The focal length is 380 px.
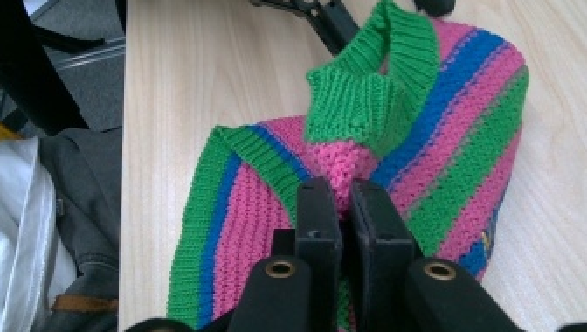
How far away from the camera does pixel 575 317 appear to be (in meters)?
0.156

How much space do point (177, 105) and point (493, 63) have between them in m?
0.184

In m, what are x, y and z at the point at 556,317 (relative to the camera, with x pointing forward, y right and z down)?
(0.157, 0.113, 0.065)

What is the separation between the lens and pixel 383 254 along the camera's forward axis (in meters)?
0.072

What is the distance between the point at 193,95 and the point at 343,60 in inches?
4.62

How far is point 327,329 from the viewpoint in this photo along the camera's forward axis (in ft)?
0.246

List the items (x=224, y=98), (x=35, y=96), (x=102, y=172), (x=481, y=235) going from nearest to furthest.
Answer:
(x=481, y=235) < (x=224, y=98) < (x=102, y=172) < (x=35, y=96)

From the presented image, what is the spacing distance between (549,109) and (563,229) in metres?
0.070

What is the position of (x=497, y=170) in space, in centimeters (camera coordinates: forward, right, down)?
(16.2, 8.8, 0.2)

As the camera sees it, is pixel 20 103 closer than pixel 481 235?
No

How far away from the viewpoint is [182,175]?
0.224 metres

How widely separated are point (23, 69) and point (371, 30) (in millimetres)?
426

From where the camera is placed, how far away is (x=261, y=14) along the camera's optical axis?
0.280 metres

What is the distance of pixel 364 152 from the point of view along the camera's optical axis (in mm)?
104

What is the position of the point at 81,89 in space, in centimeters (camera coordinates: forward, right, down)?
(120.7, -66.5, -23.8)

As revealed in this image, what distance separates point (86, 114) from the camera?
45.16 inches

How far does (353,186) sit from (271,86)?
160 millimetres

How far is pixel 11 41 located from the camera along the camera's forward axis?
15.95 inches

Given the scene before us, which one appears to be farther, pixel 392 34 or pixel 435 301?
pixel 392 34

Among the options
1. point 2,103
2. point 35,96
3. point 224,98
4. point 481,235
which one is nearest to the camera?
point 481,235

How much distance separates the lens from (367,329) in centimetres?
7.5

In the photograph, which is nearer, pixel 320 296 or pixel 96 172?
pixel 320 296

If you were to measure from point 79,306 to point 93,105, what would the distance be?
40.93 inches
